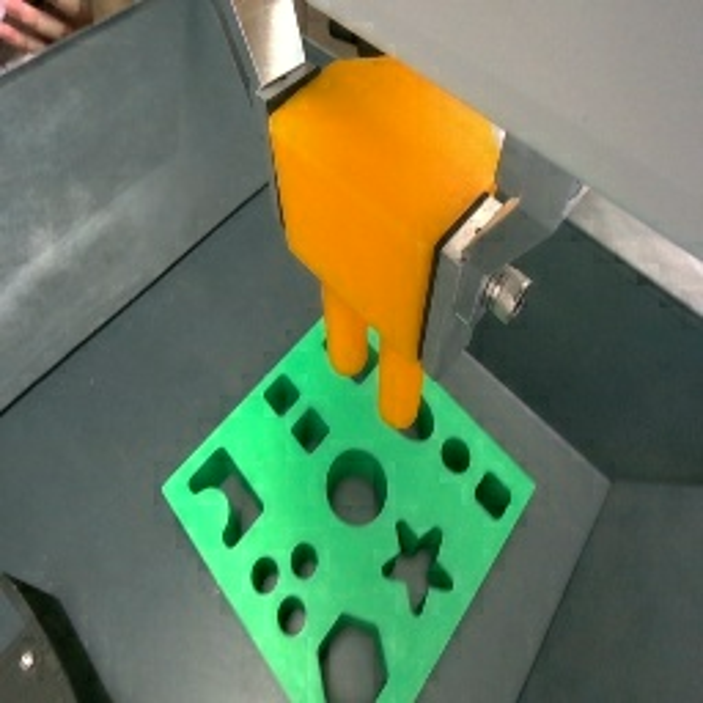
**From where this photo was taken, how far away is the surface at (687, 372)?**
About 0.339 m.

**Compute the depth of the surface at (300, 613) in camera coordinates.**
About 0.357 m.

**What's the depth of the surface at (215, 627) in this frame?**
About 0.364 m.

